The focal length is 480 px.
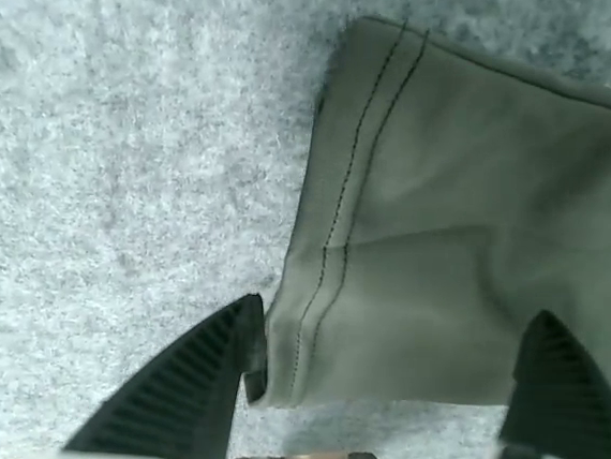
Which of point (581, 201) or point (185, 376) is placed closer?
point (185, 376)

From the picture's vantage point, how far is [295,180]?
16.1cm

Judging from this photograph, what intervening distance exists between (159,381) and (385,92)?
0.313 feet

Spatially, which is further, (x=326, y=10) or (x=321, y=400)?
(x=321, y=400)

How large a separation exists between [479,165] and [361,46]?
0.167 feet

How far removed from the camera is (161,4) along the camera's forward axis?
0.420 ft

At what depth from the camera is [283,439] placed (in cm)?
23.8

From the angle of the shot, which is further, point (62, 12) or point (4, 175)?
point (4, 175)

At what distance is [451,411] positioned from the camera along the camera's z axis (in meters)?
0.239

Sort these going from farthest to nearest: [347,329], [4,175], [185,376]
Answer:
[347,329], [4,175], [185,376]

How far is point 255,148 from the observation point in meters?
0.153

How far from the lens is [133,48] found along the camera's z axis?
0.439ft

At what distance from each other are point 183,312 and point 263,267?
40 mm

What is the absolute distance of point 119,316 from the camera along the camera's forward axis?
0.623ft

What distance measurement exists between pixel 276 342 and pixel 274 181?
0.197 ft

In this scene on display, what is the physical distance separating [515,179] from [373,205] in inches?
1.74

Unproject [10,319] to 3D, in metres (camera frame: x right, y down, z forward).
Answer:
(-0.115, 0.035, 0.187)

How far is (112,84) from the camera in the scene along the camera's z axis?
13.9cm

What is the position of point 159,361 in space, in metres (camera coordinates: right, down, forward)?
(-0.031, 0.028, 0.102)

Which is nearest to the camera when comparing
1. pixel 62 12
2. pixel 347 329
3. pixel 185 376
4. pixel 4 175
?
pixel 185 376

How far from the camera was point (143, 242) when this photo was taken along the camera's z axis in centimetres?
17.1

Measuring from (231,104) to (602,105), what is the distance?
0.358ft

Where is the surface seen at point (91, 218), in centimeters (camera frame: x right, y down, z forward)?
(-7.3, -0.4, 16.4)
